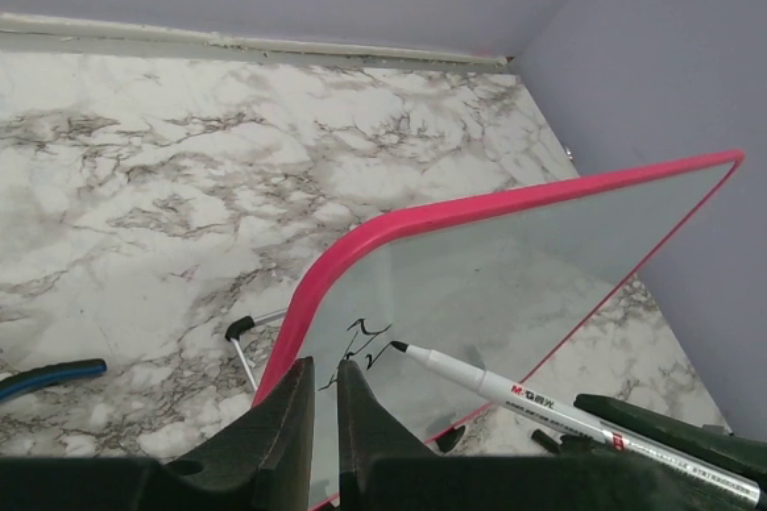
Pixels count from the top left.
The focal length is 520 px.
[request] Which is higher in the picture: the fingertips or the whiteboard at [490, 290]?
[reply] the whiteboard at [490, 290]
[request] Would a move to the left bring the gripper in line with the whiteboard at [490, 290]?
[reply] nope
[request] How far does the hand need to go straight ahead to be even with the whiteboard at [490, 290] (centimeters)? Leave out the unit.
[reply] 6.0
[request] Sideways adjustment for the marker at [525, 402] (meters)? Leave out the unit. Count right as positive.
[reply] 0.068
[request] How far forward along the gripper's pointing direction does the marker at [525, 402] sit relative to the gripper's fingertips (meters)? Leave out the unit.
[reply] 0.009
